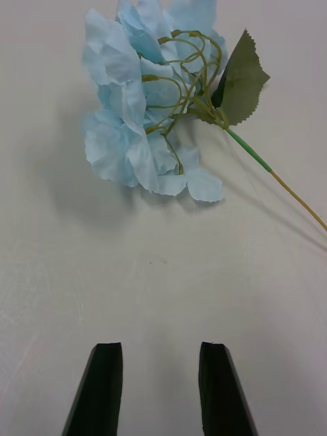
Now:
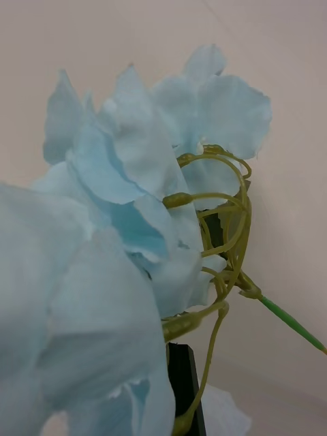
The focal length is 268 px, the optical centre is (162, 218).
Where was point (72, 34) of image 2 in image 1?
[25, 36]
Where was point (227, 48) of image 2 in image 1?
hidden
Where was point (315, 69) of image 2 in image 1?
[268, 121]
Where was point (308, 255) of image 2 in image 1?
[224, 315]
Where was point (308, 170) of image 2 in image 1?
[242, 219]
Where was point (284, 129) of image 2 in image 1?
[225, 172]
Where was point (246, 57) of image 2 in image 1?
hidden
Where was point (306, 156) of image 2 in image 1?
[244, 203]
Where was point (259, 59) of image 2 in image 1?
hidden
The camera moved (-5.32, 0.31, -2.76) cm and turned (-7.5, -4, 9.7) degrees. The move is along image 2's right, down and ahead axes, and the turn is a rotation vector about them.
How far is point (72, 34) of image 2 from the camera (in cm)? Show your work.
Match in image 1: (25, 36)
Lens distortion: small
With the camera's turn undone = (25, 36) rotated by (7.5, 4, -9.7) degrees = (3, 15)
Parallax in x = 3 - 72 = -69 px
Pixels from centre = 3 - 162 = -159 px
Depth = (focal length · move right - pixels from centre · move ahead) / parallax = (268 · (-5.32) - (-159) · (-2.76)) / (-69) = (-1425.76 - 438.84) / (-69) = -1864.6 / (-69) = 27.0 cm
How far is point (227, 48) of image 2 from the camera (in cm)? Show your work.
Match in image 1: hidden, so can't triangulate
Depth by eye ≈ 27.5 cm
